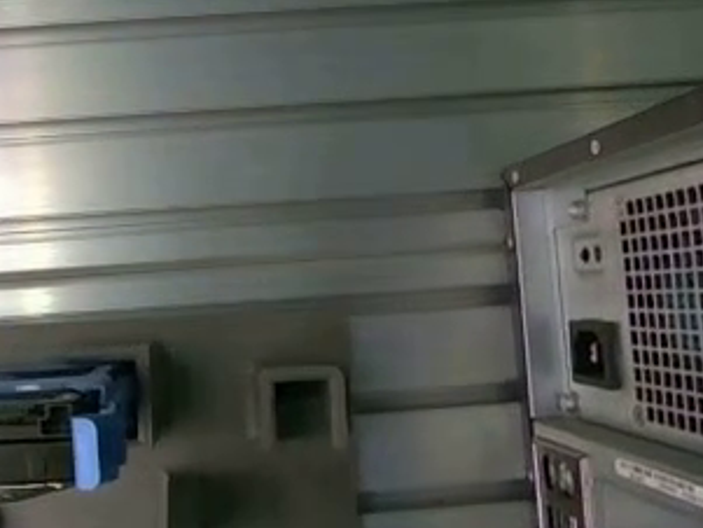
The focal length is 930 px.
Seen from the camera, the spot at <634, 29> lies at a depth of 40.7 cm.
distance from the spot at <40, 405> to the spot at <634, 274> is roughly 20.1 cm
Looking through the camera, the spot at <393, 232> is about 38.4 cm away.
